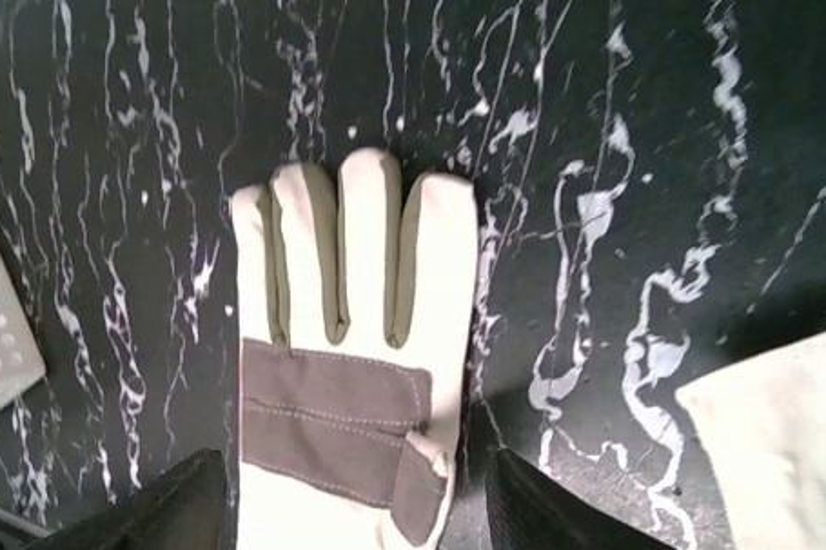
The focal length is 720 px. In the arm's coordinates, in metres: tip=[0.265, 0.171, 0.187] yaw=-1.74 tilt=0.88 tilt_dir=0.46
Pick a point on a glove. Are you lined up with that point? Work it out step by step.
Glove: at (356, 282)
Where the gripper would land if lowered vertically: (608, 353)
Offset right in the image ≈ -0.118 m
Offset up in the image ≈ 0.024 m
Image right, in the arm's axes = (cos(yaw), sin(yaw)) = (cos(-1.74), sin(-1.74)) = (-0.168, -0.986)
Image up, in the arm's axes = (-sin(yaw), cos(yaw)) = (0.986, -0.168)
Move = offset right × image right + offset up × image up = -0.118 × (-0.168, -0.986) + 0.024 × (0.986, -0.168) = (0.043, 0.112) m
Target = tip + move = (0.265, 0.171) + (0.043, 0.112) = (0.308, 0.283) m
Distance to move = √(0.043² + 0.112²) = 0.120 m
Lined up (within 0.02 m)? 0.120 ≥ 0.02, so no
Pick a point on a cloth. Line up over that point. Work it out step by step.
Cloth: at (825, 431)
Where the gripper would land if lowered vertically: (608, 353)
Offset right in the image ≈ 0.078 m
Offset up in the image ≈ -0.015 m
Image right, in the arm's axes = (cos(yaw), sin(yaw)) = (cos(-1.74), sin(-1.74)) = (-0.168, -0.986)
Image up, in the arm's axes = (-sin(yaw), cos(yaw)) = (0.986, -0.168)
Move = offset right × image right + offset up × image up = 0.078 × (-0.168, -0.986) + (-0.015) × (0.986, -0.168) = (-0.028, -0.074) m
Target = tip + move = (0.265, 0.171) + (-0.028, -0.074) = (0.237, 0.097) m
Distance to move = √((-0.028)² + (-0.074)²) = 0.079 m
Lined up to begin with (within 0.02 m)? 0.079 ≥ 0.02, so no
